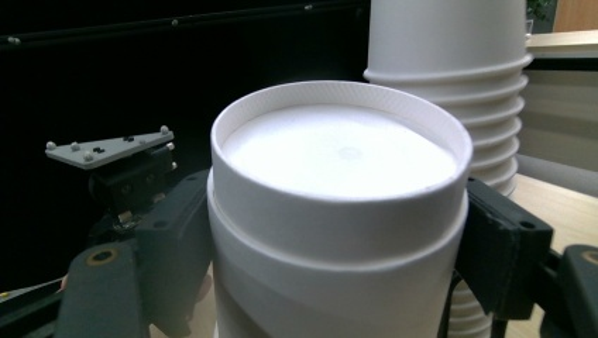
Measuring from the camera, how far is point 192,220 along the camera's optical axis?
7.3 centimetres

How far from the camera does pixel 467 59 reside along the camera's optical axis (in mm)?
152

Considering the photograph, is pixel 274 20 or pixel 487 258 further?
pixel 274 20

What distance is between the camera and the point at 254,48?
1.18 metres

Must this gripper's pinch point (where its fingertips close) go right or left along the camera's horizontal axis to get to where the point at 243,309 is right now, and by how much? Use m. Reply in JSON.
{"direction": "left", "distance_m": 0.022}

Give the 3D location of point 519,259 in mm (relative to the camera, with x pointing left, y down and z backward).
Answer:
(-50, 21, -69)

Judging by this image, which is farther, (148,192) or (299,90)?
(148,192)

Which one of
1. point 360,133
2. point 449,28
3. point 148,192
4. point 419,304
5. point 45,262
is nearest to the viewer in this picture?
point 419,304

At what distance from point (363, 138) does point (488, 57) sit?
0.11 metres

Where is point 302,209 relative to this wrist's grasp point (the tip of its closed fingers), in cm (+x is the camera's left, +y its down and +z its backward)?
(0.8, 0.1, 5.7)

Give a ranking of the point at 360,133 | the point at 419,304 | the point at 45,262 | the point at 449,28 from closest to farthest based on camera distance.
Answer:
the point at 419,304, the point at 360,133, the point at 449,28, the point at 45,262

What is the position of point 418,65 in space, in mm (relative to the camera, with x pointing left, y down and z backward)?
(-62, -54, -159)

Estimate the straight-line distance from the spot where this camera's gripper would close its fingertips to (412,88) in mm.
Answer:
88

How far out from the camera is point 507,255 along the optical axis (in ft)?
0.23

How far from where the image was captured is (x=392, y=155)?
0.08 metres

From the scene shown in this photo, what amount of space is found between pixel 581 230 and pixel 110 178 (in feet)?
1.67

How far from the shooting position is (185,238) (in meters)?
0.07

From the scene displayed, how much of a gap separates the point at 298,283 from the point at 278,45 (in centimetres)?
126.0

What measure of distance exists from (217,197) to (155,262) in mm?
19

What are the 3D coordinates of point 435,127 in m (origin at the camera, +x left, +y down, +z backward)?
(-0.039, -0.012, -0.087)

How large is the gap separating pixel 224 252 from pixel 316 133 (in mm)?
42

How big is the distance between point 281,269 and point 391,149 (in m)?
0.04

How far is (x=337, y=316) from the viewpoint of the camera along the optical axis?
6.3 centimetres

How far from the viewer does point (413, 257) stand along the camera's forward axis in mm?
62

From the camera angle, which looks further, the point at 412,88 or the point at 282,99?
the point at 412,88

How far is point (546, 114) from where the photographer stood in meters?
1.31

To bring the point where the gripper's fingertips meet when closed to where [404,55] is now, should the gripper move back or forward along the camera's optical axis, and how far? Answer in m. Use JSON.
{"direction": "forward", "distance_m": 0.050}
